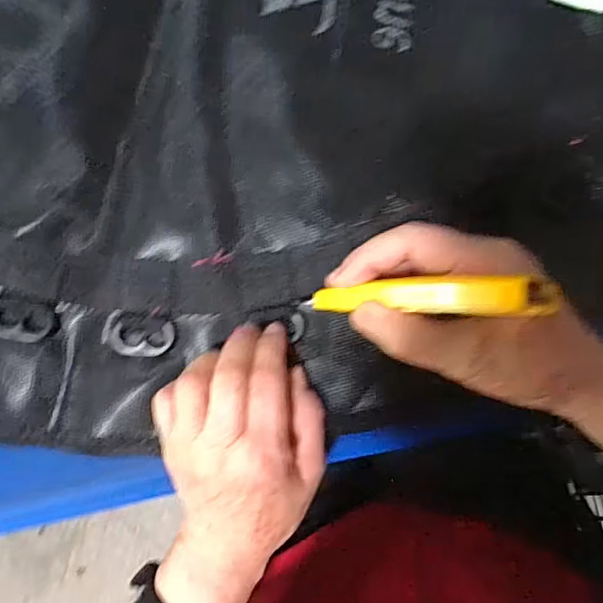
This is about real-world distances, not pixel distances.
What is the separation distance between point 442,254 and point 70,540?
1.059 m

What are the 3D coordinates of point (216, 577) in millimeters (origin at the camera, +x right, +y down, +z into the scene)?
(-51, 165, 306)

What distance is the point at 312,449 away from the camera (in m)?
0.319

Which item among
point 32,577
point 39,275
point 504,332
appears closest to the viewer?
point 504,332

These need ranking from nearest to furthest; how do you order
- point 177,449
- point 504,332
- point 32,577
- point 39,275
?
point 504,332
point 177,449
point 39,275
point 32,577

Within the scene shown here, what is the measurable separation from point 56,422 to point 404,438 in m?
0.260

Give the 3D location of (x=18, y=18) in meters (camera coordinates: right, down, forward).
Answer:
(-0.200, -0.200, 0.360)

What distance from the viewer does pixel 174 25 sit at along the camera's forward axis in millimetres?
355

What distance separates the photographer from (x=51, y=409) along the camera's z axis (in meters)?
0.330

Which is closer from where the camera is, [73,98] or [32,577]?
[73,98]

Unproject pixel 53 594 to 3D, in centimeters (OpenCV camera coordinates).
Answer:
(-49.0, 57.9, 100.8)

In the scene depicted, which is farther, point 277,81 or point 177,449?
point 277,81

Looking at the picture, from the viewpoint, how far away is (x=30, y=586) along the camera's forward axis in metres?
1.013

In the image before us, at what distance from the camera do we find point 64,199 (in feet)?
1.133

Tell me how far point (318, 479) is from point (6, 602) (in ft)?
3.383

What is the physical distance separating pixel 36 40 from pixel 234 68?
14.2 centimetres

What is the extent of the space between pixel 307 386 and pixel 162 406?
0.088 metres

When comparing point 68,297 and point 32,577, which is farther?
point 32,577

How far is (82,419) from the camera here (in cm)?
33.4

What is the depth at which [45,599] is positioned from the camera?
39.64 inches

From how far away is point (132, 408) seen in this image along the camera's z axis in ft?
1.126

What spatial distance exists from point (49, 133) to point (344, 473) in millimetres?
344

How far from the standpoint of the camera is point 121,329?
332 millimetres
